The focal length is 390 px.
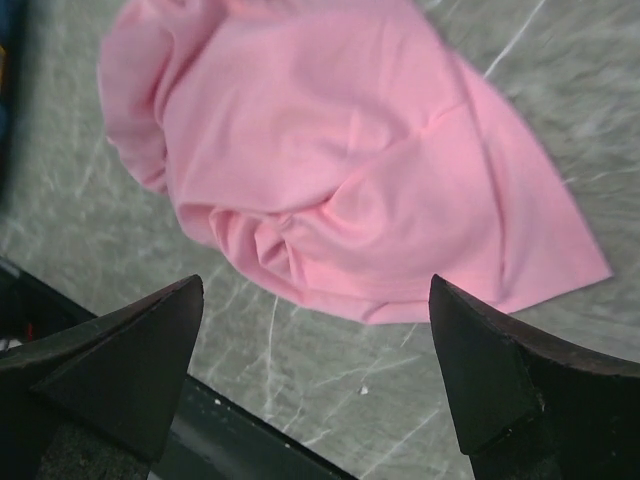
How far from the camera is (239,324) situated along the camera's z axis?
1.152 feet

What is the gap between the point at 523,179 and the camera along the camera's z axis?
0.810ft

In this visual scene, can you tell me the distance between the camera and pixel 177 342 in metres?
0.125

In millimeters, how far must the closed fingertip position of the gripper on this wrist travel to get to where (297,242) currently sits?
142

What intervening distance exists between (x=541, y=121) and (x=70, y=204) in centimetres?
47.1

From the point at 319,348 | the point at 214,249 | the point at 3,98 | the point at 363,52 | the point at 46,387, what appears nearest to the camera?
the point at 46,387

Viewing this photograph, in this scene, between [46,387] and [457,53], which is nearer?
[46,387]

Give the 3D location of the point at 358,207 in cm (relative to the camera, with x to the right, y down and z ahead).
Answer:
(2.0, -2.0, 25.9)

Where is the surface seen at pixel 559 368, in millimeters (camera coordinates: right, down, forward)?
(39, 22, 65)

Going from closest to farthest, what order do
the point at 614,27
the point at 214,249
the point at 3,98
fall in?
the point at 614,27
the point at 214,249
the point at 3,98

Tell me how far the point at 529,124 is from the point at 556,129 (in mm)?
16

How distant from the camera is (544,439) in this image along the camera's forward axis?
68mm

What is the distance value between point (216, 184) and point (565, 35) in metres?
0.244

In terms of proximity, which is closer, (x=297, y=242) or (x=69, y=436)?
(x=69, y=436)

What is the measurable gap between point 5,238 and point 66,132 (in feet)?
0.604

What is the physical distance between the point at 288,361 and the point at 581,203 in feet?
0.804

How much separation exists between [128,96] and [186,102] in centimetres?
4.7

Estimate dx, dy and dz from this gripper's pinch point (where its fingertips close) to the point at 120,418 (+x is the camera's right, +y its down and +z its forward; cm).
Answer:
(-4.4, 2.4, -5.8)

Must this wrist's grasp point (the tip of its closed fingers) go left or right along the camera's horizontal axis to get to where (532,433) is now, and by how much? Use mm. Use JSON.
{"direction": "right", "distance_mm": 44}

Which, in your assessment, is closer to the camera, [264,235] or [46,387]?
[46,387]

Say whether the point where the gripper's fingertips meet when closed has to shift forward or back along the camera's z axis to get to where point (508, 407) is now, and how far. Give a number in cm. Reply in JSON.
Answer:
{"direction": "back", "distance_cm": 6.7}

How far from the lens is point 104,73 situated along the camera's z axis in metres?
0.299

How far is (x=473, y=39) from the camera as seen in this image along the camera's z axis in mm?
255

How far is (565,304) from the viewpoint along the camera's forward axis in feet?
0.798

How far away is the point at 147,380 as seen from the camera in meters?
0.105

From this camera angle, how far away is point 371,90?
0.276 meters

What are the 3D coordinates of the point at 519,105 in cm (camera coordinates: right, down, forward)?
(12.1, -8.4, 24.6)
